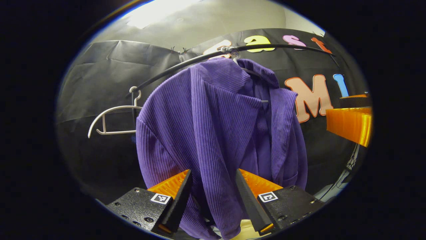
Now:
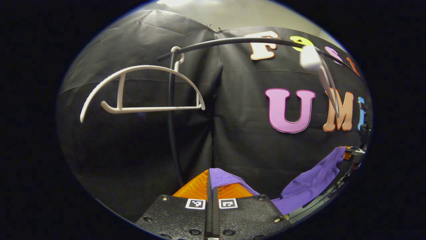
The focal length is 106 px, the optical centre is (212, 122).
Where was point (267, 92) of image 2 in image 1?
hidden
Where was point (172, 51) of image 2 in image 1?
[130, 91]
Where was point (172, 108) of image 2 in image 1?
[134, 131]
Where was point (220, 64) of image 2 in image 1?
hidden
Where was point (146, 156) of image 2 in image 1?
[134, 170]
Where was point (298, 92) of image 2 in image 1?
hidden
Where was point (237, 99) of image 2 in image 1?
hidden
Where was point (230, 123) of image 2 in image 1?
hidden
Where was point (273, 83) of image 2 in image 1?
hidden
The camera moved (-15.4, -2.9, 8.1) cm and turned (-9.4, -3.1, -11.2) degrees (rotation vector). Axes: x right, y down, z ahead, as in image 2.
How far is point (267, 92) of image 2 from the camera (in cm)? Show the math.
In image 1: hidden, so can't triangulate
Depth by eye ≈ 54.4 cm
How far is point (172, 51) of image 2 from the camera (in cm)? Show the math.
In image 1: (130, 91)
Lens distortion: too large to triangulate
Depth by eye ≈ 20.3 cm
